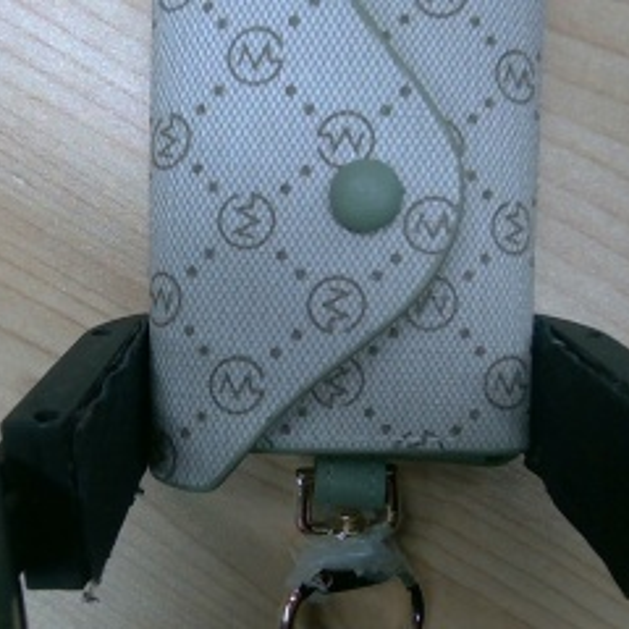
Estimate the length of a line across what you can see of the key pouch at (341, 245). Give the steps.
Actual span ≈ 5.1 cm
Edge pixels: (153, 245), (530, 245)
Span in the image = 530 − 153 = 377 px
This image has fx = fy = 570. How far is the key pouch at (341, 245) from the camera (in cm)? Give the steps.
Depth = focal length × actual span / span in the image = 570 × 5.1 / 377 = 7.7 cm
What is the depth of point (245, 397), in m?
0.07
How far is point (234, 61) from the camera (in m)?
0.07
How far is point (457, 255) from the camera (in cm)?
7.5
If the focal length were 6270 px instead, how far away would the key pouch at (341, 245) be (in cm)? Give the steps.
Depth = focal length × actual span / span in the image = 6270 × 5.1 / 377 = 84.8 cm
